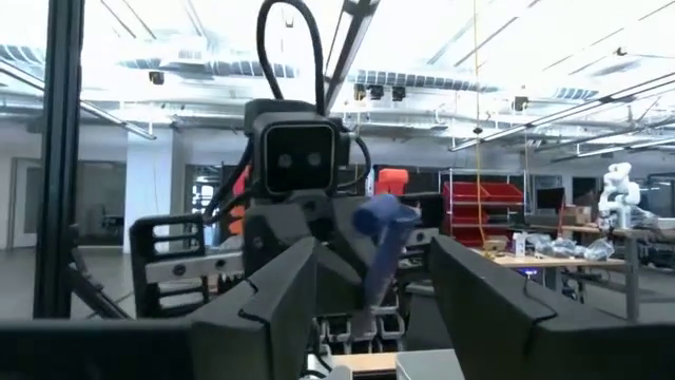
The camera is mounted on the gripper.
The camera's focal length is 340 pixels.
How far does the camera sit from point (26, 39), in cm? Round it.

324 centimetres

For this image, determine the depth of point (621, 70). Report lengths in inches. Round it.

174 inches

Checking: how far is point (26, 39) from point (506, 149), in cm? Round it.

592 centimetres

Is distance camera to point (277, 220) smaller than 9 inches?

yes

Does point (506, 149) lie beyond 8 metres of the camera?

no

